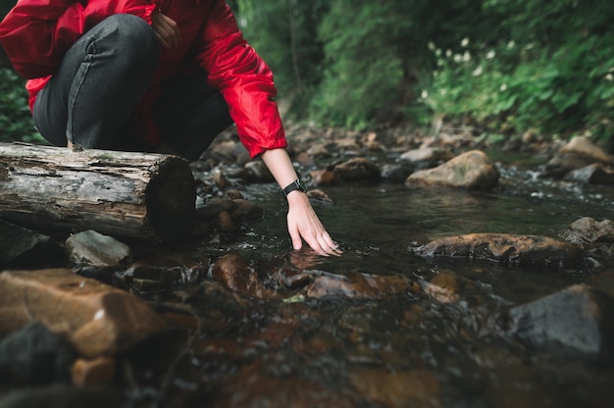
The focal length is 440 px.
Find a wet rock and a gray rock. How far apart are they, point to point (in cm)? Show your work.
Wet rock: pixel (505, 249), depth ~ 104.1 cm
Gray rock: pixel (459, 174), depth ~ 197.4 cm
Offset across the image ~ 32.4 cm
Depth offset = 197.4 - 104.1 = 93.3 cm
Total distance = sqrt(offset across the image**2 + depth offset**2) = sqrt(32.4**2 + 93.3**2) = 98.8 cm
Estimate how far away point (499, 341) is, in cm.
73.6
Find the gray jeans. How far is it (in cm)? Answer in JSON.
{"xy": [120, 89], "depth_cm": 113.1}
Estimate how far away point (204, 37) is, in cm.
127.7
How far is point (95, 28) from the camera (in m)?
1.090
